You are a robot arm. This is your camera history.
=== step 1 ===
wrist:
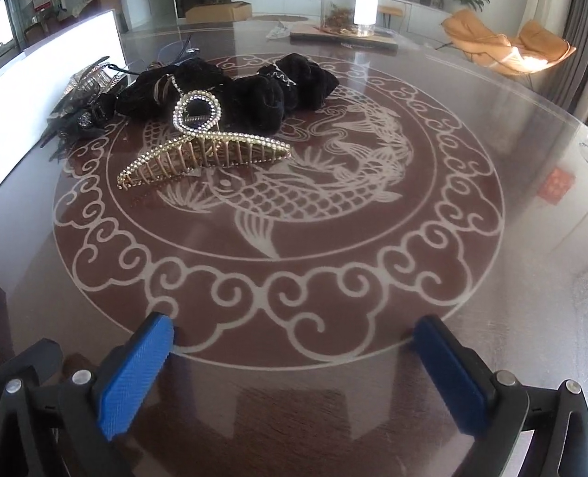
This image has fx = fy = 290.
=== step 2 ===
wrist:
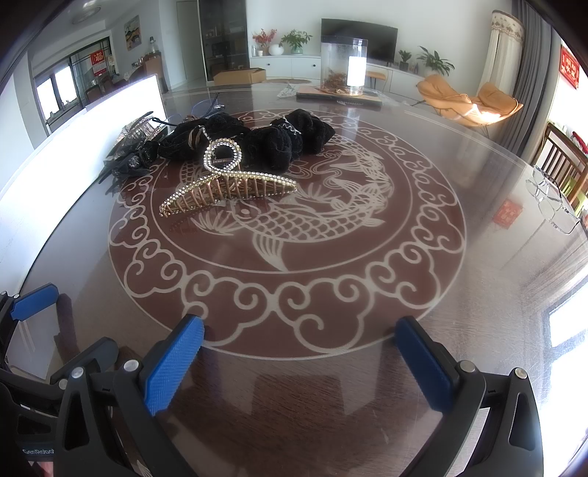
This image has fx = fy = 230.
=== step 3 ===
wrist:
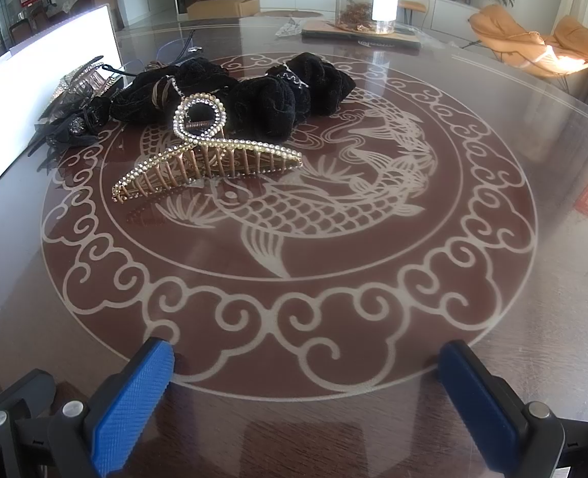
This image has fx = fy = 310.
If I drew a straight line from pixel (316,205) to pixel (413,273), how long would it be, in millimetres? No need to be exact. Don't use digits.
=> fifty-nine millimetres
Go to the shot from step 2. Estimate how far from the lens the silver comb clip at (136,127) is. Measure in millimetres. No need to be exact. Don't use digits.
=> one hundred ninety-six millimetres
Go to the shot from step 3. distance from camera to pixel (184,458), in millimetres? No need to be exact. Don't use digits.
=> eighty-seven millimetres
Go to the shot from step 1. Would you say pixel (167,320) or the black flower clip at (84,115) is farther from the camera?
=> the black flower clip at (84,115)
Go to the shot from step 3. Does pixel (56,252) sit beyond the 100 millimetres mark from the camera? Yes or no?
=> yes
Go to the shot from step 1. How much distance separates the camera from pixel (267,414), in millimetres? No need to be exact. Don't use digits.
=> ninety-four millimetres
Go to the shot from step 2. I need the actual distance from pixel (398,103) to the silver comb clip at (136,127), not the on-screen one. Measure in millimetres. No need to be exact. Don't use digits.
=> four hundred fifty-four millimetres
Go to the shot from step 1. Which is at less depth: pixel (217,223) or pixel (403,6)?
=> pixel (217,223)
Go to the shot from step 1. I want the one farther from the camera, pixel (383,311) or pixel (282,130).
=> pixel (282,130)
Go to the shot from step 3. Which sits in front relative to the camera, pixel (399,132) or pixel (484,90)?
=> pixel (399,132)
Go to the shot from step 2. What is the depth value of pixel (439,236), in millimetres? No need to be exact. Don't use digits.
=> one hundred fifty-one millimetres
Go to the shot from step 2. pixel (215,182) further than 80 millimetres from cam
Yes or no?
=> yes
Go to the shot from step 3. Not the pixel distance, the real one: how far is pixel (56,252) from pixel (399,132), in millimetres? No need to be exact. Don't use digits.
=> two hundred thirty-four millimetres
